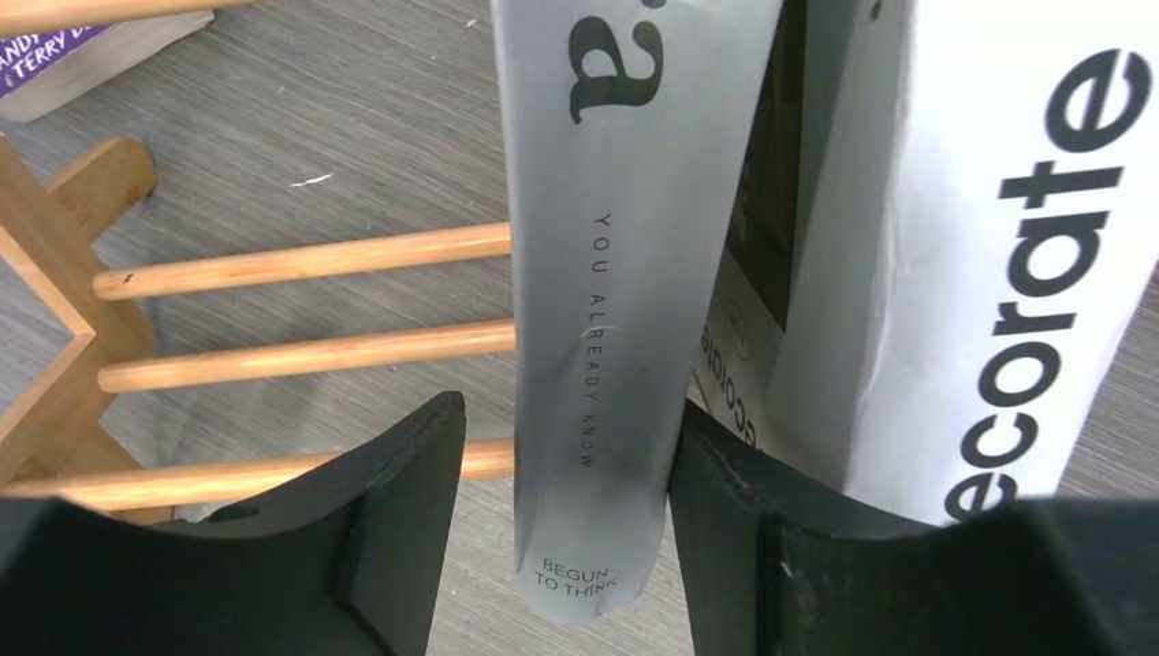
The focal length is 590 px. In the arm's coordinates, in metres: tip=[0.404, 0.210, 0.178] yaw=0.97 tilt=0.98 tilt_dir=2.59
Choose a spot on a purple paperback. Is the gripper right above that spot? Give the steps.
Purple paperback: pixel (34, 51)
Spot straight below the gripper: (560, 407)
Error right in the image ≈ -0.295 m
Error up in the image ≈ 0.187 m
Image right, in the arm's axes = (cos(yaw), sin(yaw)) = (cos(0.97), sin(0.97)) = (0.565, 0.825)
Image up, in the arm's axes = (-sin(yaw), cos(yaw)) = (-0.825, 0.565)
Move = error right × image right + error up × image up = -0.295 × (0.565, 0.825) + 0.187 × (-0.825, 0.565) = (-0.321, -0.138) m
New position = tip + move = (0.404, 0.210) + (-0.321, -0.138) = (0.083, 0.072) m
Length of the move = √((-0.321)² + (-0.138)²) = 0.349 m
Lined up (within 0.02 m)? 0.349 ≥ 0.02, so no
